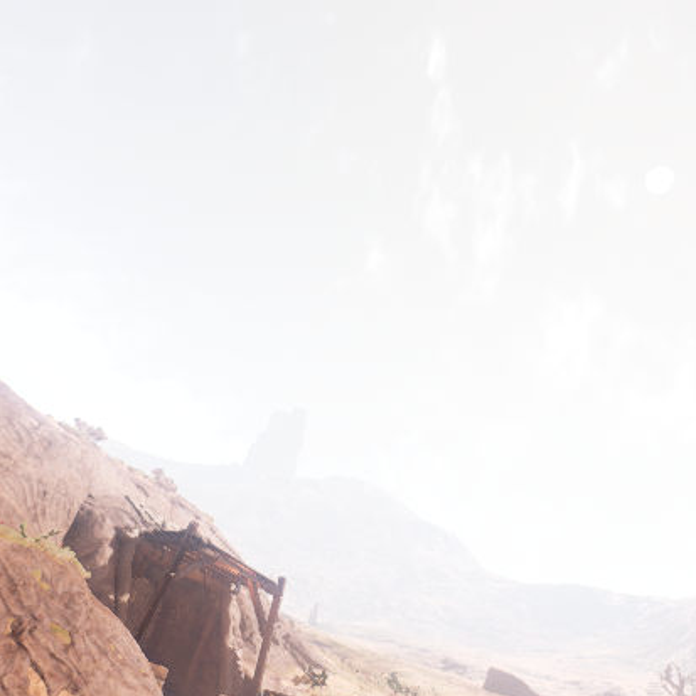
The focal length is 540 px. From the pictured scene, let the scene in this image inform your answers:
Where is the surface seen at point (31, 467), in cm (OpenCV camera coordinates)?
(-902, 353, 1584)

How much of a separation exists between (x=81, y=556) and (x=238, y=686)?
703cm

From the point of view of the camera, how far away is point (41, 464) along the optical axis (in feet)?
53.4

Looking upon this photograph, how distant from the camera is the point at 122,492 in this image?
1940 cm

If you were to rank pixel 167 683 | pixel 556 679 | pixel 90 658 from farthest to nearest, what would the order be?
pixel 556 679 > pixel 167 683 > pixel 90 658

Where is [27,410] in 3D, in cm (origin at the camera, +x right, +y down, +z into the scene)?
(-1083, 224, 1894)

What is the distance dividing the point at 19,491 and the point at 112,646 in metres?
7.23

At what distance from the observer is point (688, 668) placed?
6987 centimetres

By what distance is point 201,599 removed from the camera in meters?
20.0

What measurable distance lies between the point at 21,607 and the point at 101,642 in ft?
4.71

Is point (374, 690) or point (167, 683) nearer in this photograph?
point (167, 683)

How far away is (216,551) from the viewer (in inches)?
653

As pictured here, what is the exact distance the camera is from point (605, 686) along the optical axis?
63754mm

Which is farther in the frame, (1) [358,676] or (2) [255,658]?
(1) [358,676]

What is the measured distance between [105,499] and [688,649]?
295 ft

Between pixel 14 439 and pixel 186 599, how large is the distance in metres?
8.46

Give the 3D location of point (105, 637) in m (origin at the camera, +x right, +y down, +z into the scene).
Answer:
(-4.13, 5.02, 9.23)

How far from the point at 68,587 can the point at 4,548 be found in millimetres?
1267

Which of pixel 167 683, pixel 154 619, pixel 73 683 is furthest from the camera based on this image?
pixel 154 619

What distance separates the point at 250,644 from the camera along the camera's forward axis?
1973 centimetres

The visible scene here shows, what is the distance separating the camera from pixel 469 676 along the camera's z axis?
60.4m

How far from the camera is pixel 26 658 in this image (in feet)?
24.9

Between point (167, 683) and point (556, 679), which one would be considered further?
point (556, 679)
